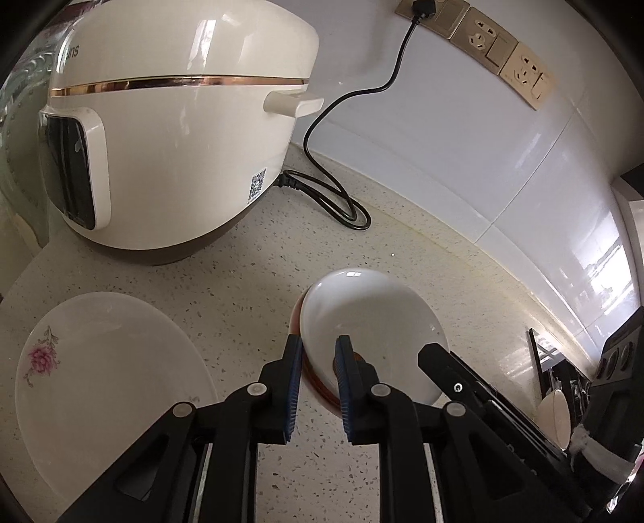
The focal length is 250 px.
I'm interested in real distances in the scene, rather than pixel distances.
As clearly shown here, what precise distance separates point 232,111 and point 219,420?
0.158 m

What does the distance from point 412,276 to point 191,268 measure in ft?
0.858

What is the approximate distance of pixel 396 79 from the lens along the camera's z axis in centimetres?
25.4

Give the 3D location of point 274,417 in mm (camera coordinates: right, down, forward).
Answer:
(-14, 44, 68)

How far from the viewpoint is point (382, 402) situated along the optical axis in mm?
70

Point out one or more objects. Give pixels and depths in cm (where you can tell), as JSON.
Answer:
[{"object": "speckled counter", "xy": [242, 290], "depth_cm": 20.6}, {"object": "bowl", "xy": [370, 322], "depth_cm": 15.9}, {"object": "cream rice cooker", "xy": [173, 133], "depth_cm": 10.4}, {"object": "flowered plate", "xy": [109, 374]}]

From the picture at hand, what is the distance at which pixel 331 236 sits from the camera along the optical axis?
297mm

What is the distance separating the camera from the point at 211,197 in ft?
0.515

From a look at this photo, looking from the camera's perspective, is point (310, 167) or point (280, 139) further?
point (310, 167)

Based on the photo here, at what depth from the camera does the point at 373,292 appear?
0.160 metres

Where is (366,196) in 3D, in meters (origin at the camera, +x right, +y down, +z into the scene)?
(0.077, -0.127, 0.379)

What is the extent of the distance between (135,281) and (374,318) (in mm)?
191

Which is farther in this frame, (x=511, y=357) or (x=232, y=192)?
(x=511, y=357)

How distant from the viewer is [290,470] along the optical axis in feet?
0.427

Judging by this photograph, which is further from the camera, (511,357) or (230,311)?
(511,357)

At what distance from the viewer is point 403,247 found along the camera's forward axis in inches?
13.68

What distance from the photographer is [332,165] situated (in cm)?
36.3

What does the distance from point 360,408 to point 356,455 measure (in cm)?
12.3
